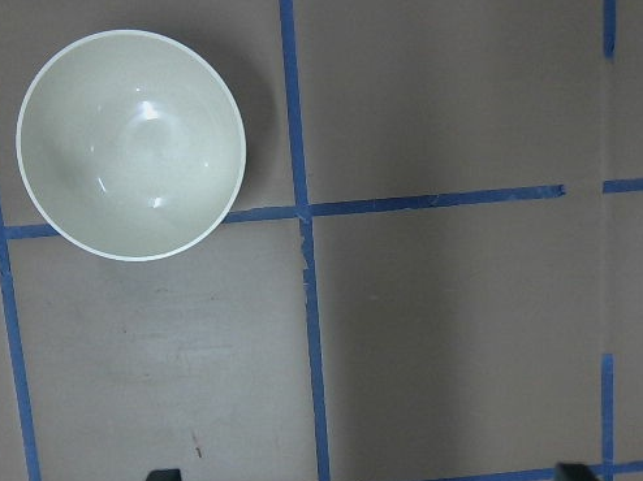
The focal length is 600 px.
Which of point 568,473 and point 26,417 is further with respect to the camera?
point 26,417

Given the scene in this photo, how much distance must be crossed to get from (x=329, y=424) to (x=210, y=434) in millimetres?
100

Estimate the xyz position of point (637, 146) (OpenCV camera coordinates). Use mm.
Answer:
(247, -74, 477)

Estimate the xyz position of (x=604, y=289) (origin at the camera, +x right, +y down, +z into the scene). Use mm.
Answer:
(229, 40, 490)

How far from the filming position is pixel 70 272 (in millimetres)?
479

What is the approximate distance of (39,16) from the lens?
1.499ft

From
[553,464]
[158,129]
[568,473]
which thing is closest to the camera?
[568,473]

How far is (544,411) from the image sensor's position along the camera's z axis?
501mm

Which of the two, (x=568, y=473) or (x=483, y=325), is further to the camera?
(x=483, y=325)

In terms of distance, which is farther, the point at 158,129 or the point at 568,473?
the point at 158,129

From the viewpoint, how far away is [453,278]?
0.486 meters

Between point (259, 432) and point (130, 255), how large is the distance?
7.30 inches

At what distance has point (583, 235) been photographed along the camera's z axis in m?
0.485

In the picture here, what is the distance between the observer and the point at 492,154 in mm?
475

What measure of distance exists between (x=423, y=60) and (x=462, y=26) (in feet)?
0.125

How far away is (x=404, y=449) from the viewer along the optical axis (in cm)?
50.1

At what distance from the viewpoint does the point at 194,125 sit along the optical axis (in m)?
0.470

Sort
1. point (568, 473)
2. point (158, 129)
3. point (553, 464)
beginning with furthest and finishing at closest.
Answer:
point (553, 464)
point (158, 129)
point (568, 473)

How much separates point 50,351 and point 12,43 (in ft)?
0.790

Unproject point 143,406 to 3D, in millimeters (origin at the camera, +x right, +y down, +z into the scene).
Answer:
(-146, 137, 491)

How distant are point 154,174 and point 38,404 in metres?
0.213

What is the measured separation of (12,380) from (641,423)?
0.523 meters

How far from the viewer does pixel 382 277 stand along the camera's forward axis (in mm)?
484
